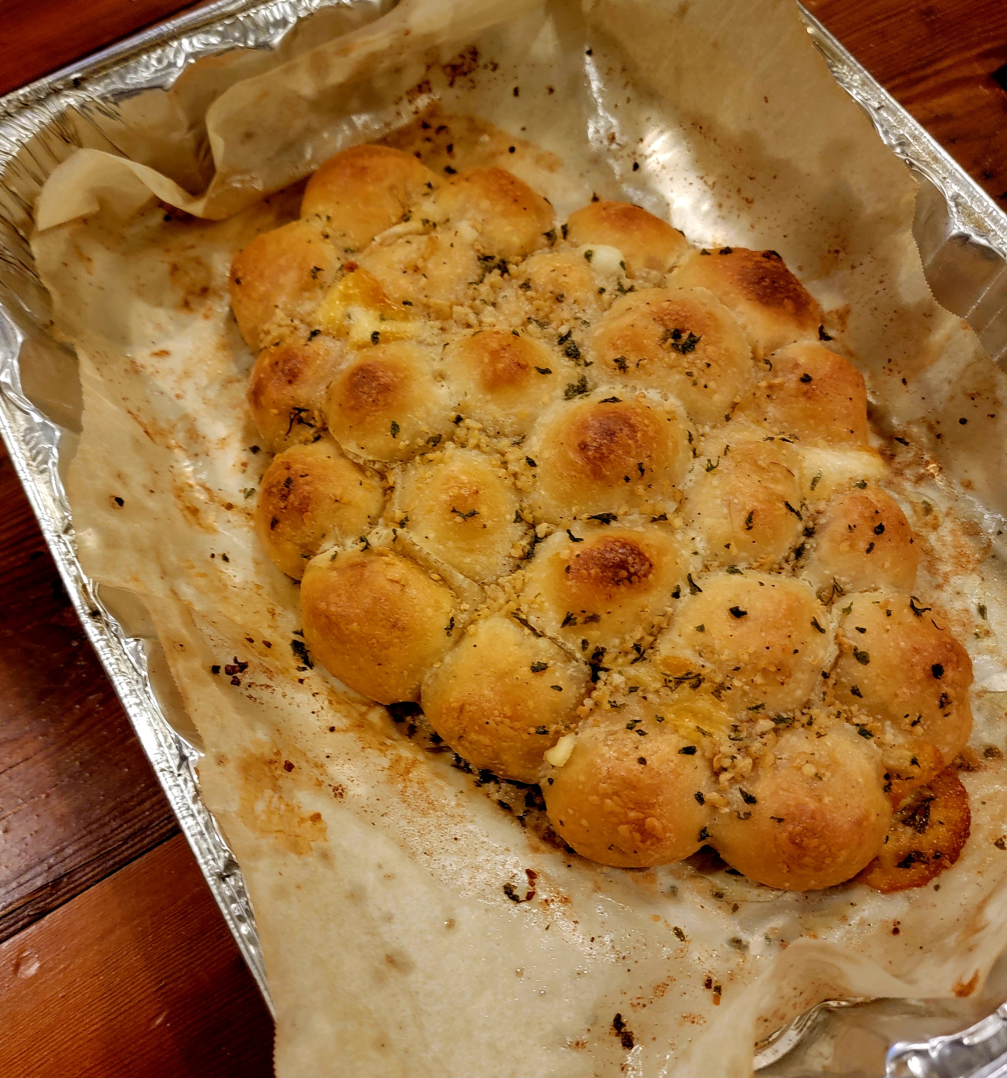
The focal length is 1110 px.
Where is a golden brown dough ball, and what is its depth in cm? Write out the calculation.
Pixel: (808, 813)
Edges: (739, 871), (877, 753)
Size in the image = sqrt((877 - 739)^2 + (871 - 753)^2) = 182 px
Actual size ≈ 4.7 cm
Distance = focal length * actual size / size in the image = 1110 * 4.7 / 182 = 28.7 cm
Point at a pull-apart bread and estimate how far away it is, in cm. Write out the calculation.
Pixel: (603, 523)
Edges: (295, 221), (948, 863)
Size in the image = sqrt((948 - 295)^2 + (863 - 221)^2) = 916 px
Actual size ≈ 25.6 cm
Distance = focal length * actual size / size in the image = 1110 * 25.6 / 916 = 31.0 cm
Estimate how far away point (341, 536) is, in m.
0.322
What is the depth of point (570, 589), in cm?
29.7
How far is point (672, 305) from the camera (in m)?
0.334
